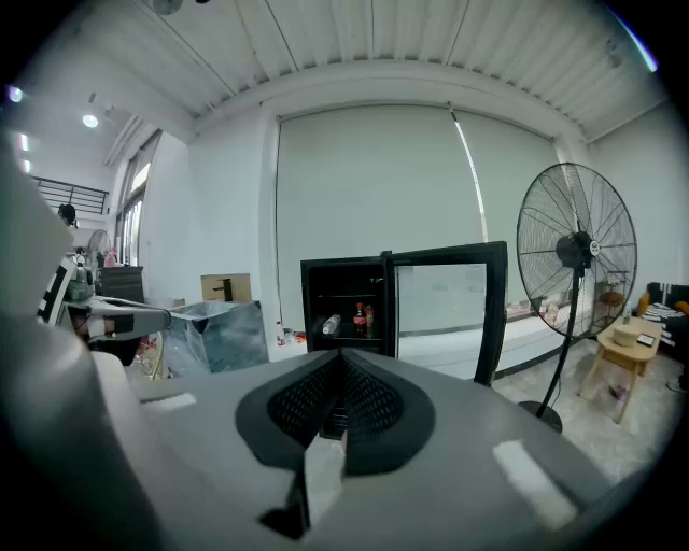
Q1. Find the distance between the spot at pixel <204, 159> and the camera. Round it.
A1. 1.16 metres.

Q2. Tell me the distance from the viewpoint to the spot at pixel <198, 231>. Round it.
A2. 1.19 metres.

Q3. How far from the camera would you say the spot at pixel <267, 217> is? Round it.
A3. 1.21 metres.

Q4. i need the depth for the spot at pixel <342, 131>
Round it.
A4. 1.16 metres.

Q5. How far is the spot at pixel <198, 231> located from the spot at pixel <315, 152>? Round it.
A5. 1.27 metres.

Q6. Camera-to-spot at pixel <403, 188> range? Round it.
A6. 1.12 metres.

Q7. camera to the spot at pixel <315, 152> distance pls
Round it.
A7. 1.20 metres.

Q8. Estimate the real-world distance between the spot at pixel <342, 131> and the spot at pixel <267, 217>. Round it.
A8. 0.99 metres.

